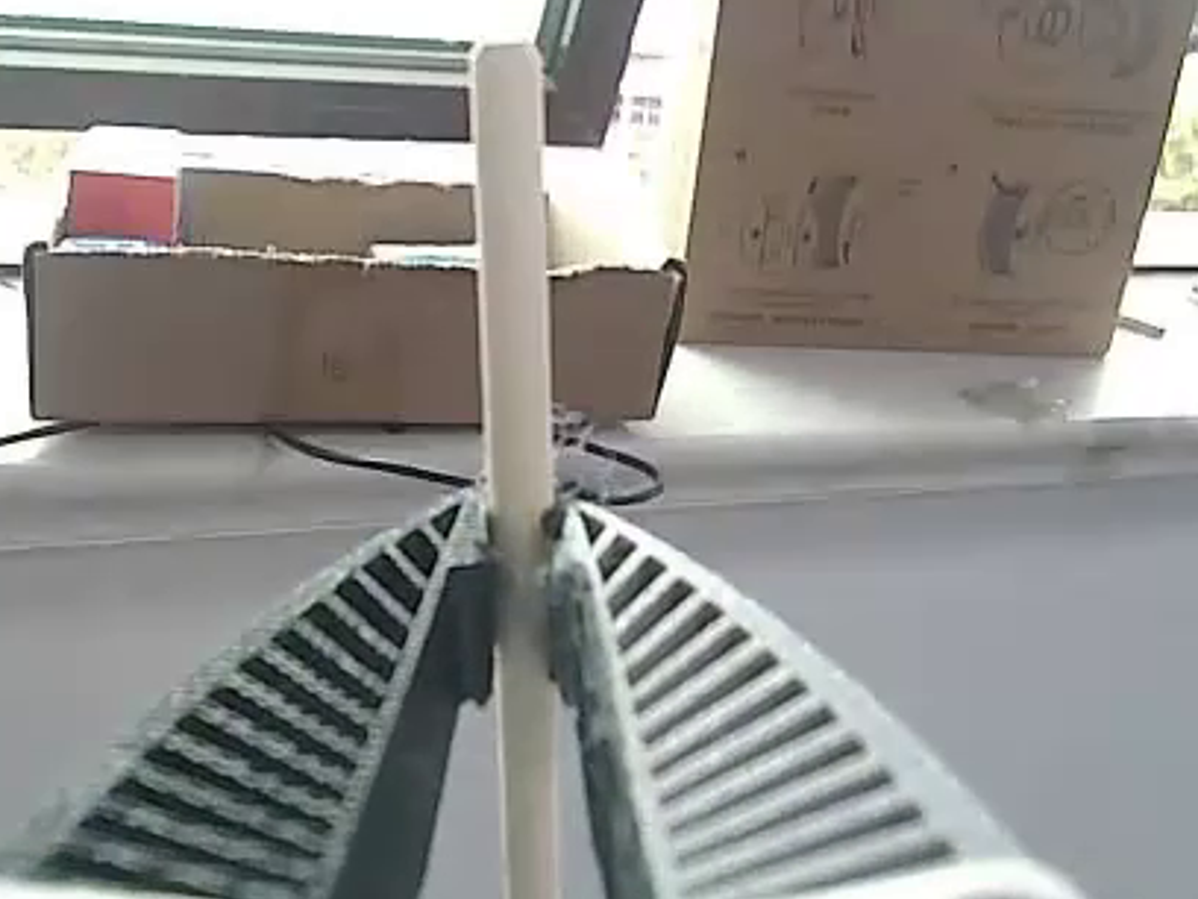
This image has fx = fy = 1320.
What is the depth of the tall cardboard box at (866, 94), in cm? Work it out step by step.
Actual span ≈ 19.3 cm
Endpoints: (678, 74), (1165, 128)
Span in the image = √((1165 − 678)² + (128 − 74)²) = 490 px
Depth = focal length × actual span / span in the image = 1320 × 19.3 / 490 = 52.0 cm
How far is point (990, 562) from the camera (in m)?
0.52
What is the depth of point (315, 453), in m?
0.38
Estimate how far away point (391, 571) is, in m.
0.13
